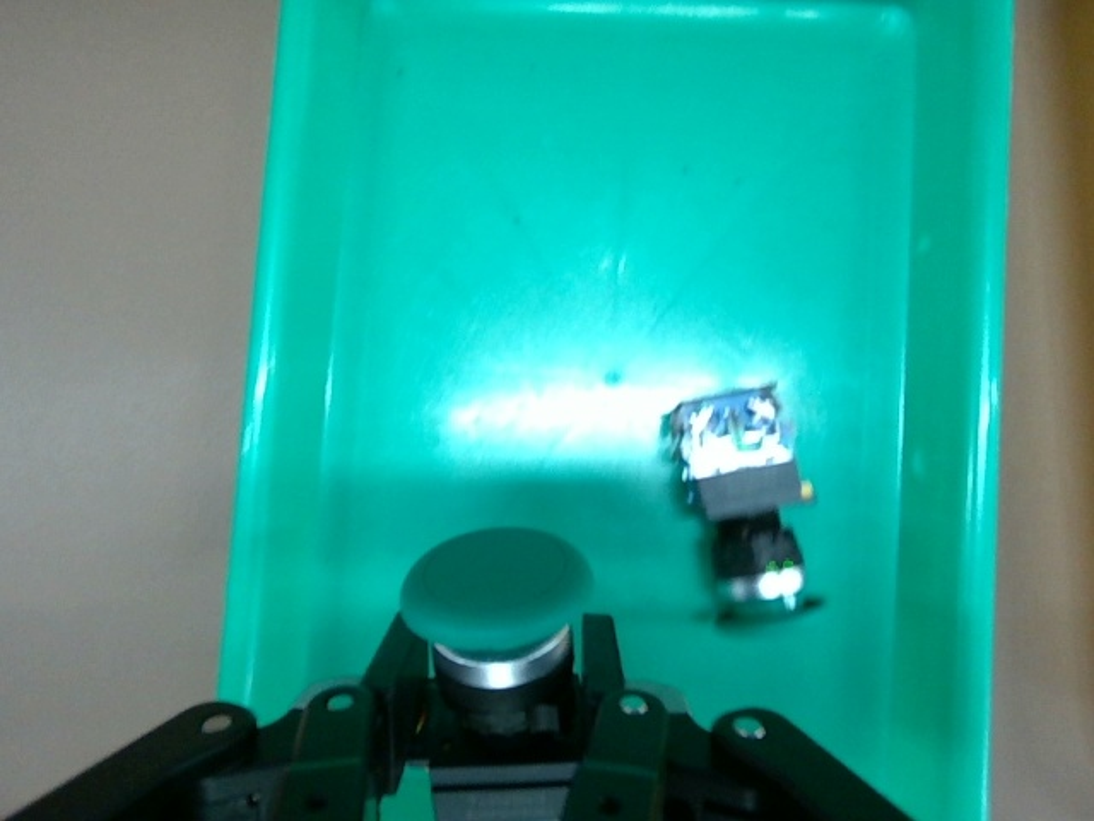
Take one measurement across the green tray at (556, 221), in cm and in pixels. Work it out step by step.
Actual size ≈ 24.8 cm
Edge pixels: (248, 386), (998, 411)
Size in pixels = √((998 - 248)² + (411 - 386)²) = 750 px
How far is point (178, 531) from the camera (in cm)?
24.6
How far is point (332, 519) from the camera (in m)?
0.243
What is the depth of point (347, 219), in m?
0.249
